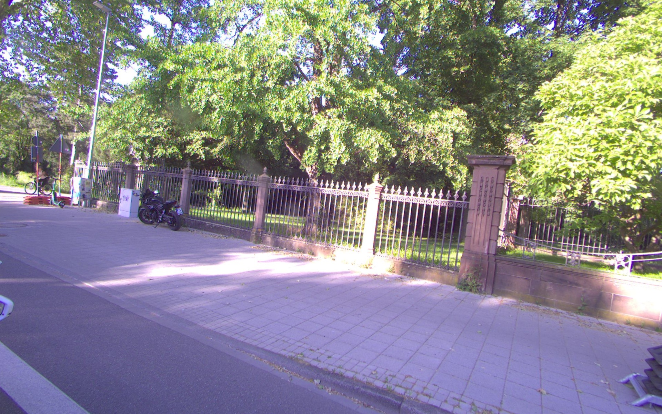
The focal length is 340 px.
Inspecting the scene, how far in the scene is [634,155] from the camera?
186 inches

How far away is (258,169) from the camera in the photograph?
97.6 ft

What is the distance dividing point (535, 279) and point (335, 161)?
560 centimetres

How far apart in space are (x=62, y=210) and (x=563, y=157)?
16806mm

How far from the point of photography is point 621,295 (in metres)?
5.90

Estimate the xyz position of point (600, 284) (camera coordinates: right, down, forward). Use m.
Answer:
(4.77, 1.16, 6.05)

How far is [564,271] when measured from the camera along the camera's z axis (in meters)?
6.30

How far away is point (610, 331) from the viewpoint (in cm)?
532

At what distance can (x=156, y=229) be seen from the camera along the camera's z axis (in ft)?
35.9

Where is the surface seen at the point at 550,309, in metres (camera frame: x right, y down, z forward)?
(4.01, 1.65, 6.27)

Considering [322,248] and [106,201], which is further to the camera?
[106,201]

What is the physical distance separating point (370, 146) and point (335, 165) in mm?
1413

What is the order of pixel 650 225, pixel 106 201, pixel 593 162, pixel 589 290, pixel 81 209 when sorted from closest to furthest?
1. pixel 593 162
2. pixel 589 290
3. pixel 650 225
4. pixel 81 209
5. pixel 106 201

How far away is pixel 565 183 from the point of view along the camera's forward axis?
17.6ft

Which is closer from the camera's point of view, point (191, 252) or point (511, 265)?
point (511, 265)

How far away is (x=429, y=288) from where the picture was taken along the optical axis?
6873 millimetres

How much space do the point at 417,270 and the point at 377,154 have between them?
288 centimetres

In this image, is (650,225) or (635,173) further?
(650,225)

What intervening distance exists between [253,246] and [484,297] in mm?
6100

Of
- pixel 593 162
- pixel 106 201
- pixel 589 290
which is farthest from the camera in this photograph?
pixel 106 201

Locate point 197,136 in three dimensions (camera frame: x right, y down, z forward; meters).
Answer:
(-7.01, -3.98, 17.62)

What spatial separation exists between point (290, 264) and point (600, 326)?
19.2 feet

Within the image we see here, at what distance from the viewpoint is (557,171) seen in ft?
17.4
